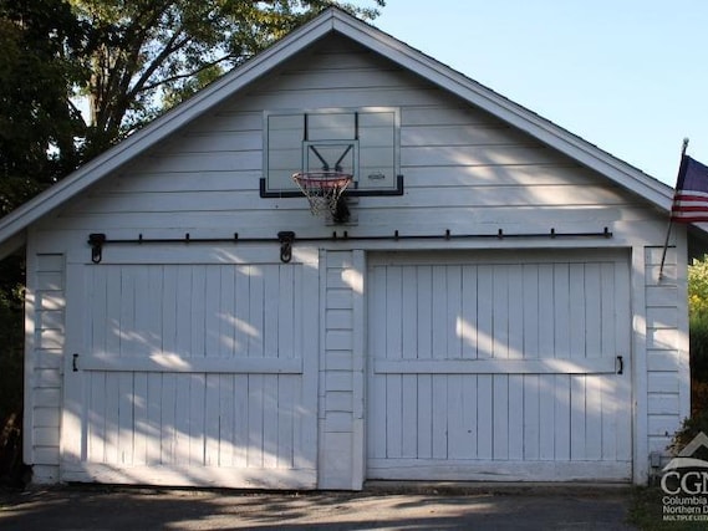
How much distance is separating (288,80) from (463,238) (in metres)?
2.27

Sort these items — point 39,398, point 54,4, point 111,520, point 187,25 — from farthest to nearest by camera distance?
1. point 187,25
2. point 54,4
3. point 39,398
4. point 111,520

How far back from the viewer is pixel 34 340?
26.6ft

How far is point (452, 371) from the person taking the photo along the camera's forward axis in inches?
303

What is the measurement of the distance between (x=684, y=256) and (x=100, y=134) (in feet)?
28.7

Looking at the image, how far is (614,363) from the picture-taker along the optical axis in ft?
24.6

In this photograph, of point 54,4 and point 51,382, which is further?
point 54,4

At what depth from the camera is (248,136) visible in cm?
783

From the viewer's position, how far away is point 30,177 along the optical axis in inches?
403

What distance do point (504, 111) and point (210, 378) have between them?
3731mm

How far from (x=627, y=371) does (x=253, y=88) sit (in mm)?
4413

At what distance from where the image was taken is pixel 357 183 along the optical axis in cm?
754

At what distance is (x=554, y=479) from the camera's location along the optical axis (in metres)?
7.52

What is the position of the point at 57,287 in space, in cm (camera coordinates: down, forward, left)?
(22, 810, 295)

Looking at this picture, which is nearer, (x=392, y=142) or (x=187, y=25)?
(x=392, y=142)

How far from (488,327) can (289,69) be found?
3131 mm

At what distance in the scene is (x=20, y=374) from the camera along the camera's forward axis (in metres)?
12.6

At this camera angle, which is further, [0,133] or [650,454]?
[0,133]

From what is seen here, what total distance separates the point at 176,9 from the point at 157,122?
1503 centimetres

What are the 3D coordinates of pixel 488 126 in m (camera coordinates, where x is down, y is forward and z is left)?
(-1.30, 7.59, -1.26)

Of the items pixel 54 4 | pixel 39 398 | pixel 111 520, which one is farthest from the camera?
pixel 54 4

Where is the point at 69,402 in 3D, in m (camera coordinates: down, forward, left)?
(1.35, 8.02, 2.80)

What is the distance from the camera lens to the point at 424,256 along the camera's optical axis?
7.79 metres
